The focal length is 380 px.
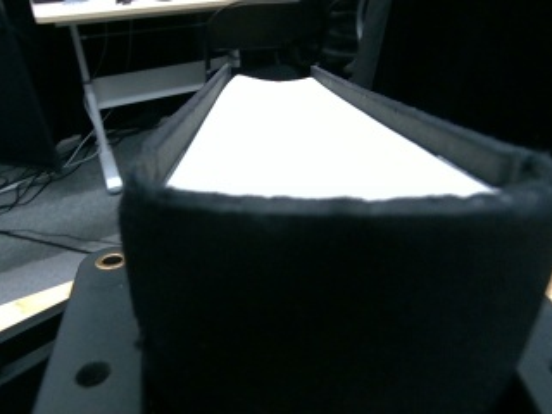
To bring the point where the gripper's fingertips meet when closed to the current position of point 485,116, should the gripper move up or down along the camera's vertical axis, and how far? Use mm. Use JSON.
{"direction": "up", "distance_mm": 286}

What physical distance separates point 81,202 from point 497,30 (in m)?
1.613

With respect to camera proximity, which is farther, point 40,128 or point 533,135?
point 40,128

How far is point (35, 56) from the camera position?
1.364 metres

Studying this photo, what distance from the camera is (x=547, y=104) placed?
104.0 centimetres

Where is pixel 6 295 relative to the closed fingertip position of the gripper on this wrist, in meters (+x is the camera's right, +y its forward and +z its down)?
(-0.885, 1.049, 0.289)

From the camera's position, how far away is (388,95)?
143.5 centimetres

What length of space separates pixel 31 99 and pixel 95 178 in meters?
0.455

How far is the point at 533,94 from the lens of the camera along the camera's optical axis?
1.068 metres

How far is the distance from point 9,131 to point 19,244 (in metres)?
0.488

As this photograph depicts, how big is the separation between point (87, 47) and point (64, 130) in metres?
0.444

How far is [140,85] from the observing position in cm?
180.1

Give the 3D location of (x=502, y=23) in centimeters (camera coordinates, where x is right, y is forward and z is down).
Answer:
(64.6, 110.4, -52.5)

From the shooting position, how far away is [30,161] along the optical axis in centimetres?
155.9

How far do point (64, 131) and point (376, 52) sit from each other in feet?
5.012

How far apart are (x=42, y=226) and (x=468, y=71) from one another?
1633 mm

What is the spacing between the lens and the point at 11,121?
1.433 m

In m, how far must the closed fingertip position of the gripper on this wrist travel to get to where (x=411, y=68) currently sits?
1.459

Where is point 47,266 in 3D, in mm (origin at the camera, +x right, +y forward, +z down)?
(-806, 1264, 210)

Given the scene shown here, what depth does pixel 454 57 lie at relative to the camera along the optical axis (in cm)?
125.3

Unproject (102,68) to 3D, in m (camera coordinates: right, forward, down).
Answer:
(-0.828, 1.731, -0.662)

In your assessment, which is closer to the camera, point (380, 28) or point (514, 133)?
point (514, 133)

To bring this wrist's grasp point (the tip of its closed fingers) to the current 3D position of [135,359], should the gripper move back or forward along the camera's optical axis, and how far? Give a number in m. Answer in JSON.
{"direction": "back", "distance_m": 0.058}

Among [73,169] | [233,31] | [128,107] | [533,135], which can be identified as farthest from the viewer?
[128,107]

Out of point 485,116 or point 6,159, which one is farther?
point 6,159

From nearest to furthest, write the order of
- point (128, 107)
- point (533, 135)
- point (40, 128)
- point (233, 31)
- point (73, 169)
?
point (533, 135) → point (233, 31) → point (40, 128) → point (73, 169) → point (128, 107)

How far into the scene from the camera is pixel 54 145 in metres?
1.509
